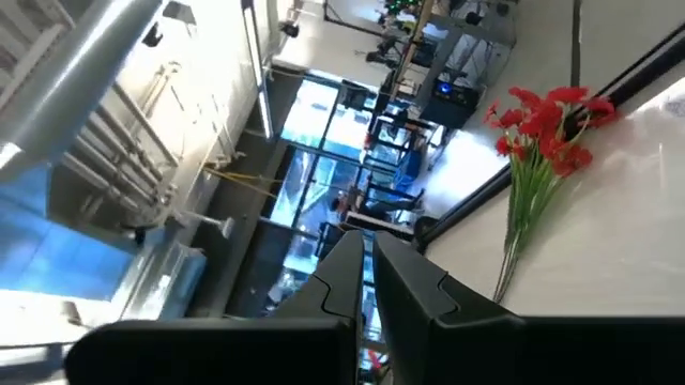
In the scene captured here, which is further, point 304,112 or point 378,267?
point 304,112

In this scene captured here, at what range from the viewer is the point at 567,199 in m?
0.368

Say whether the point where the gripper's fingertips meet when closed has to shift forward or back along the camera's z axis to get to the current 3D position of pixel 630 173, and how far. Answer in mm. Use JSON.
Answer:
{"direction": "forward", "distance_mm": 187}

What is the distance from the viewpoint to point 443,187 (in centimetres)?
352.3

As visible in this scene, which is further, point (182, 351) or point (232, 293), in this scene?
point (232, 293)

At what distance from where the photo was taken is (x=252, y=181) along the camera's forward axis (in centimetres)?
441.0

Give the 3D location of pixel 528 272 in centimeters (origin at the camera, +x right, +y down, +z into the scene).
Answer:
(21.8, 9.4, 40.3)

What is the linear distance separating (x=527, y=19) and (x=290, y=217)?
310.4 cm

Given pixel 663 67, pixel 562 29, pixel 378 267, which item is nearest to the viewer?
pixel 378 267

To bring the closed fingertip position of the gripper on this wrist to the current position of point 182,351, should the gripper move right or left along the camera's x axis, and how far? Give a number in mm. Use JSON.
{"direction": "left", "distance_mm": 26}

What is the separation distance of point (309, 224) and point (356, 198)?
2.158ft

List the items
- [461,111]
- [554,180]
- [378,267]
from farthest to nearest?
[461,111]
[554,180]
[378,267]

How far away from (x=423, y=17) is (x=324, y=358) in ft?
10.462

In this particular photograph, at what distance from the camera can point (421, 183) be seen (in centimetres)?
447.8

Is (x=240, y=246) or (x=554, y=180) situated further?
(x=240, y=246)

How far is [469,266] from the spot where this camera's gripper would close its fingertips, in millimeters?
510

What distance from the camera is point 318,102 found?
15.333ft

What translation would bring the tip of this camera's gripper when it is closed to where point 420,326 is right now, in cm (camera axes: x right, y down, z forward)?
(0.4, 0.7, -4.4)

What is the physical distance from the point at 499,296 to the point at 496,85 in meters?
2.921

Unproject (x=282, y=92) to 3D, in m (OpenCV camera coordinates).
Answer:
(-0.779, -1.314, 4.665)

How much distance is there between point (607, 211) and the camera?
0.311 m

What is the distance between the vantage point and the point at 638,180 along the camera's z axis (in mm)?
287

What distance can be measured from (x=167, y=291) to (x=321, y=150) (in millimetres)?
2372

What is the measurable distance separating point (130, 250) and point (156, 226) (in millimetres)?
397

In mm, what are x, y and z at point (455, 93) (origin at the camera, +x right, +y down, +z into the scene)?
(1070, -907, 3248)

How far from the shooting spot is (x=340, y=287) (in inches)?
2.72

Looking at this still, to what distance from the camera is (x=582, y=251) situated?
1.071ft
